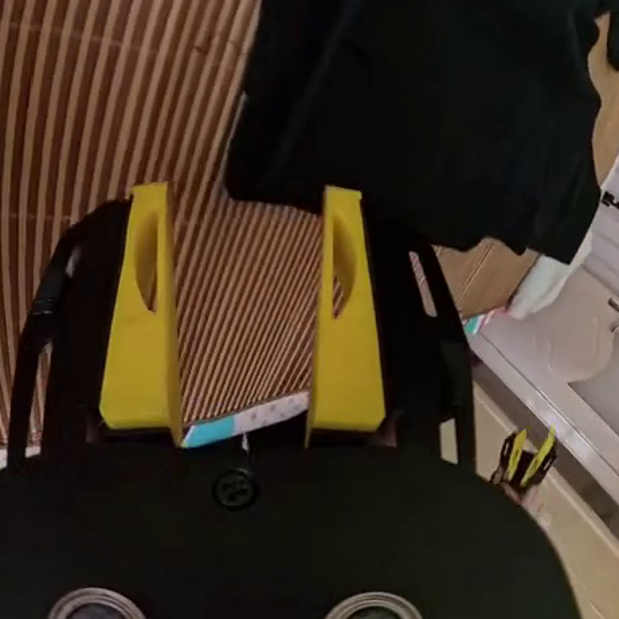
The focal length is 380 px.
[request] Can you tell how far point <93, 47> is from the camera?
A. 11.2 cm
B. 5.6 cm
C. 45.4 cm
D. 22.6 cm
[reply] A
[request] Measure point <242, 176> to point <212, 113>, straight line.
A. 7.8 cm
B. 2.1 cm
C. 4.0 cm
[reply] C
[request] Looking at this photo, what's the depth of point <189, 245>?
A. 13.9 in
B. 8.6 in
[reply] B
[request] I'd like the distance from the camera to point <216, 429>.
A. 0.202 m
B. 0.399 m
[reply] B
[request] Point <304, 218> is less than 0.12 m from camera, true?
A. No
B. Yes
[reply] A
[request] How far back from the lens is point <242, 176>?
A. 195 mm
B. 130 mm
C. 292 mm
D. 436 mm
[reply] A
